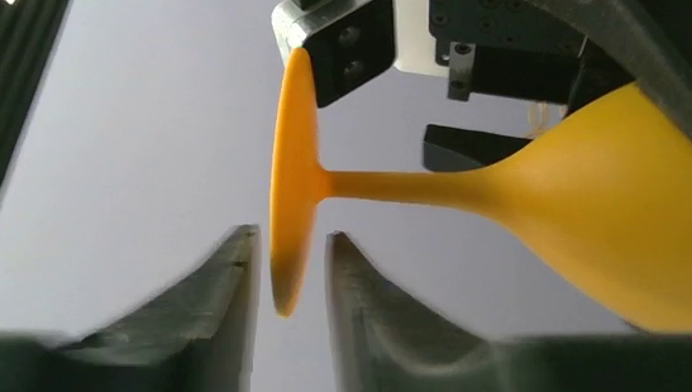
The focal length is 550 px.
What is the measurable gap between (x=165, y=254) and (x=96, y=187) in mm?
138

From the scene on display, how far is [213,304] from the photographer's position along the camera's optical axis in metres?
0.090

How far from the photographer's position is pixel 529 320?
29.06 inches

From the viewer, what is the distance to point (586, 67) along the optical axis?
18.7 centimetres

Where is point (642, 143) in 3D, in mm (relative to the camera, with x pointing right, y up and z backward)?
(69, 12, -133)

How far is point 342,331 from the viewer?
80 millimetres

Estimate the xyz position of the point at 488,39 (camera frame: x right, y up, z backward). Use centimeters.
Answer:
(4.8, 5.3, -18.6)

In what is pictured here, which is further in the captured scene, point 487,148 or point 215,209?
point 215,209

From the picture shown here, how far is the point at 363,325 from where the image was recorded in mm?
83

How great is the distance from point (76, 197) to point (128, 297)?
0.524ft

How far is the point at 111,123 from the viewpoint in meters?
0.760

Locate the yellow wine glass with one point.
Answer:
(582, 201)

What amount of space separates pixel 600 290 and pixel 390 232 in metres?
0.604

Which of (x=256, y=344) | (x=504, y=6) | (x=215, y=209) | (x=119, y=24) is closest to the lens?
(x=504, y=6)

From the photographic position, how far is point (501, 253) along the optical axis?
2.510 feet

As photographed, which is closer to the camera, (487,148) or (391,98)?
(487,148)

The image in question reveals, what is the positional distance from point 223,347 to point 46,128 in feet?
2.629

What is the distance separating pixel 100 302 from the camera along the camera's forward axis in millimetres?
682
